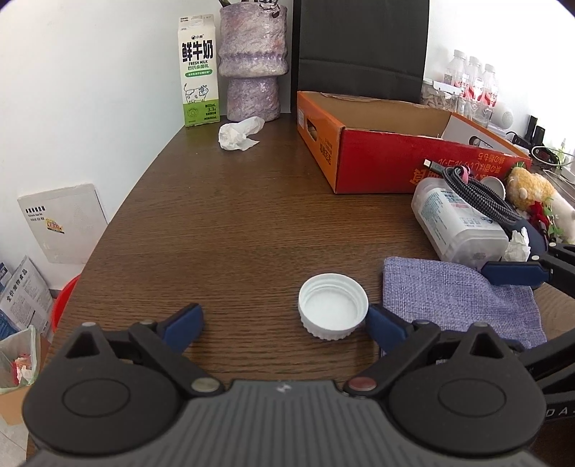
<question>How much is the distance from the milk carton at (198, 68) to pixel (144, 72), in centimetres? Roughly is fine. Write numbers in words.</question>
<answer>nineteen centimetres</answer>
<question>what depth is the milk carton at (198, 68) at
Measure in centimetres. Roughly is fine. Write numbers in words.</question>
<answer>forty-one centimetres</answer>
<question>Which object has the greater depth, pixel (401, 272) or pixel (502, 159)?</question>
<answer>pixel (502, 159)</answer>
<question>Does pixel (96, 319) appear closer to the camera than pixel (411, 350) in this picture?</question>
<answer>no</answer>
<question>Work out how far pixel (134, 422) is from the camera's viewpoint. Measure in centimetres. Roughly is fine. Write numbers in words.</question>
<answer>four centimetres</answer>
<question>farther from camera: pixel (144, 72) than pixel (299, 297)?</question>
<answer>yes</answer>
